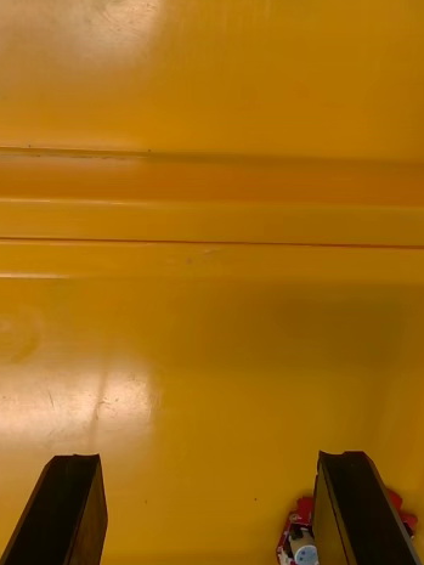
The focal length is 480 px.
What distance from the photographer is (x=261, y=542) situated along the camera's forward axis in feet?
1.092

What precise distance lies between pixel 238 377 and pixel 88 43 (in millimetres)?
188

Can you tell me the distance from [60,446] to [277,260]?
0.189m

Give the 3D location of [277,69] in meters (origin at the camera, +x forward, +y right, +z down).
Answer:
(0.206, 0.029, -0.095)

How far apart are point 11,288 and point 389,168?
197mm

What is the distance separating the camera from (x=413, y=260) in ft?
0.590

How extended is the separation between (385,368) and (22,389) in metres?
0.206

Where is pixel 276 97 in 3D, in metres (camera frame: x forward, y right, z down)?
(0.212, 0.029, -0.084)

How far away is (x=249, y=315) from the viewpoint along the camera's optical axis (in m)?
0.259

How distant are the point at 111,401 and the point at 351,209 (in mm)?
177

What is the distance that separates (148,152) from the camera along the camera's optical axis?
0.218 m

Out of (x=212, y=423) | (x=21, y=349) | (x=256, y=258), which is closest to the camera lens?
(x=256, y=258)

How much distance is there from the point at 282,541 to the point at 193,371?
0.142 meters

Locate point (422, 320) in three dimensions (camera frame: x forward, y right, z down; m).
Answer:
(0.270, 0.118, 0.021)

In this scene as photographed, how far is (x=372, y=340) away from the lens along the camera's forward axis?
27.3cm

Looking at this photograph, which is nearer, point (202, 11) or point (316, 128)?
point (202, 11)

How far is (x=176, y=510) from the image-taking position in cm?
31.5

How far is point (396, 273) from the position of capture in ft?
0.596

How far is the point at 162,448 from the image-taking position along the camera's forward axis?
11.52 inches

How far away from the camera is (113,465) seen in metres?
0.295

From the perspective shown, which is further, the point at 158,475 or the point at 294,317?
the point at 158,475

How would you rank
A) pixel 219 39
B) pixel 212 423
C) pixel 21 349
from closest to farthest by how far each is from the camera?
pixel 219 39 < pixel 21 349 < pixel 212 423

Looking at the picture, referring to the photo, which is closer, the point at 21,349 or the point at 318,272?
the point at 318,272
